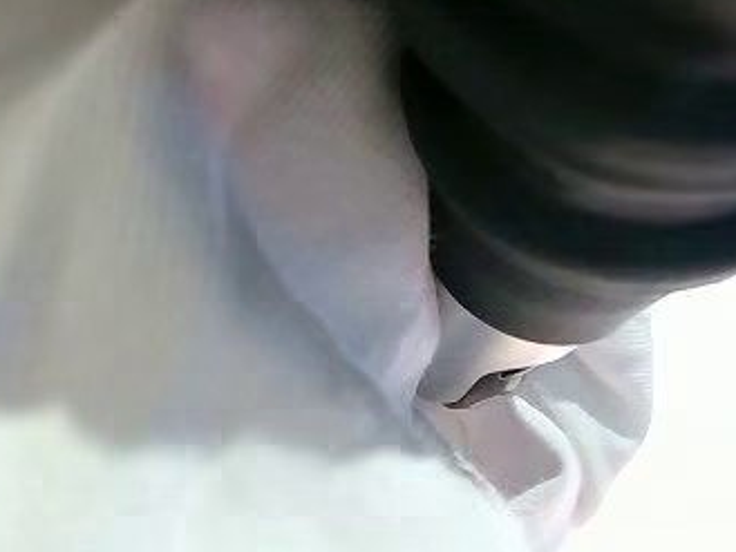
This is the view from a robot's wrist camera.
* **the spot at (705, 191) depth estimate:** 75 mm
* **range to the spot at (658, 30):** 62 mm
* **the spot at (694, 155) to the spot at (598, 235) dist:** 14 mm
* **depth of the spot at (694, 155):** 69 mm
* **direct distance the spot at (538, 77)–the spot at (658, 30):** 10 mm
